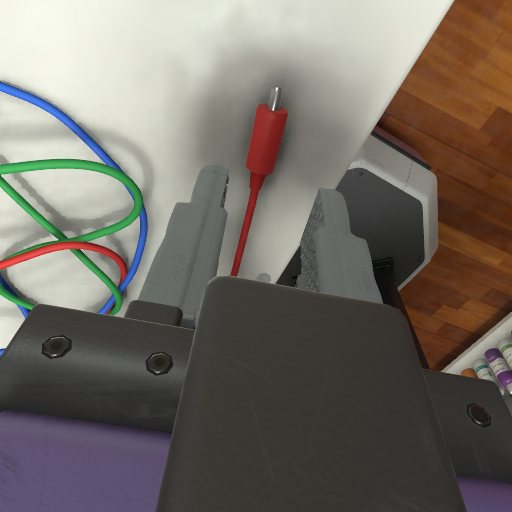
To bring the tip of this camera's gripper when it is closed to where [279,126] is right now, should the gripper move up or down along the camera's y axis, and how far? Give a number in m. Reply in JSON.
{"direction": "up", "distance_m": 0.035}

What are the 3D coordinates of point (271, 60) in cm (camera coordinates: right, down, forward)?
(0.6, -8.2, 15.9)

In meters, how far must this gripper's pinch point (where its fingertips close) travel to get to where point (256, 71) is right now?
0.058

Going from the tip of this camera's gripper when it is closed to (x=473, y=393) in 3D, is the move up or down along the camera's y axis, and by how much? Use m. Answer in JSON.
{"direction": "down", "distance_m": 0.048}

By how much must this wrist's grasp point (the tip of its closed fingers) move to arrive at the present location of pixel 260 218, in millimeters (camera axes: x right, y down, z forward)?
(-2, 0, 47)

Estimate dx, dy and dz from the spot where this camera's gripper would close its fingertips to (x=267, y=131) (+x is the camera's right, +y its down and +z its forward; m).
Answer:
(0.000, -0.033, 0.006)

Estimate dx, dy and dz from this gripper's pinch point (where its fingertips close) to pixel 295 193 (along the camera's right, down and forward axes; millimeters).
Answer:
(16, -12, 38)

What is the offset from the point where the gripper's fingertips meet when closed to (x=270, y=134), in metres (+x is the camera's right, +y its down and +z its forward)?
(0.002, -0.032, 0.007)

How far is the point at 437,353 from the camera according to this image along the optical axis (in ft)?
4.819

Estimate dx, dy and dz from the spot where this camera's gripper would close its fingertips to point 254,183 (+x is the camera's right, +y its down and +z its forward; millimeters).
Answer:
(-5, -14, 24)

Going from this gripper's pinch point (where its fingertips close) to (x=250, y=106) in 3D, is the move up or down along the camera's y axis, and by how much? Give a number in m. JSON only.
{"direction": "up", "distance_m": 0.046}

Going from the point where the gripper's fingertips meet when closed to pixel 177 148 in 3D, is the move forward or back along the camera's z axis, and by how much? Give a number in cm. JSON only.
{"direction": "forward", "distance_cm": 2.6}

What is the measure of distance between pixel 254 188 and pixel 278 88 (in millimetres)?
46

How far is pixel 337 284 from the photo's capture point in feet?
0.356

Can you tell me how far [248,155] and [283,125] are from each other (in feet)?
0.068

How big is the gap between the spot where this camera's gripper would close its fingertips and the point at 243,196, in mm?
43

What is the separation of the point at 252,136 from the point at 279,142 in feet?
0.040

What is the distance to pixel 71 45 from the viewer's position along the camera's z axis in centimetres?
15.9

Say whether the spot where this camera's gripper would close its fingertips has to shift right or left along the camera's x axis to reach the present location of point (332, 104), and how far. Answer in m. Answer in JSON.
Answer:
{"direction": "right", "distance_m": 0.029}

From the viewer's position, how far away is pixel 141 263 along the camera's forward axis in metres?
0.224
